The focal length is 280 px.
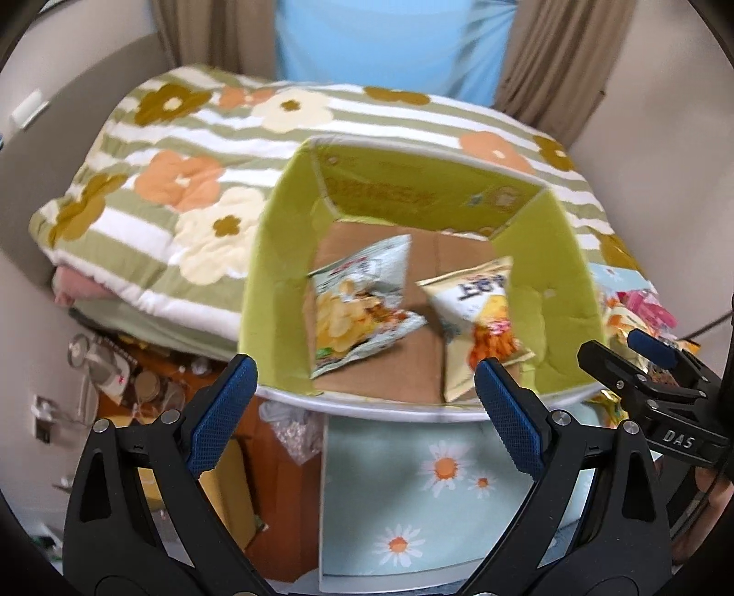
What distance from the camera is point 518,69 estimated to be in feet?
3.021

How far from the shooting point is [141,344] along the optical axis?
729 millimetres

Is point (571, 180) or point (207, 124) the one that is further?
point (571, 180)

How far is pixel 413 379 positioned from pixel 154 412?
3.329 ft

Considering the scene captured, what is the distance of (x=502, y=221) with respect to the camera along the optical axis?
0.363 meters

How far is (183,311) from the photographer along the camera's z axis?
1.617 ft

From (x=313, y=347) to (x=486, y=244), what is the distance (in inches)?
11.18

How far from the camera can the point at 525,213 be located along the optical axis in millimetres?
333

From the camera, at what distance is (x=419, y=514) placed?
21.9 cm

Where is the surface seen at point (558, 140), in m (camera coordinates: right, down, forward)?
(1.080, -0.804, 1.176)

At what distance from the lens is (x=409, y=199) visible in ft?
1.136

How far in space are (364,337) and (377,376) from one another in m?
0.061

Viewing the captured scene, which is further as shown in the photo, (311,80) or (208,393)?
(311,80)

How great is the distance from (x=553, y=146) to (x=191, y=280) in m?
1.516

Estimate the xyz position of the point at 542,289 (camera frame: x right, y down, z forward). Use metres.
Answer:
(0.219, 0.008, 0.304)

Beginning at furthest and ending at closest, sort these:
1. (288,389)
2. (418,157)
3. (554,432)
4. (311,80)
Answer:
(311,80) > (418,157) > (288,389) > (554,432)

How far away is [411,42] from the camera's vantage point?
968 mm

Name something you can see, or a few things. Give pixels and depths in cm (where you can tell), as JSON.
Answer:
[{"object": "pale blue daisy cloth", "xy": [436, 477], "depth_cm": 24.5}, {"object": "small fan", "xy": [92, 358]}, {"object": "striped flower quilt", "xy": [184, 184], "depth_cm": 60.7}, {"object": "grey-white potato chip bag", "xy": [358, 307], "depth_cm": 24.8}, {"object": "cream cheese-stick bag", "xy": [482, 317], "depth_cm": 25.4}]
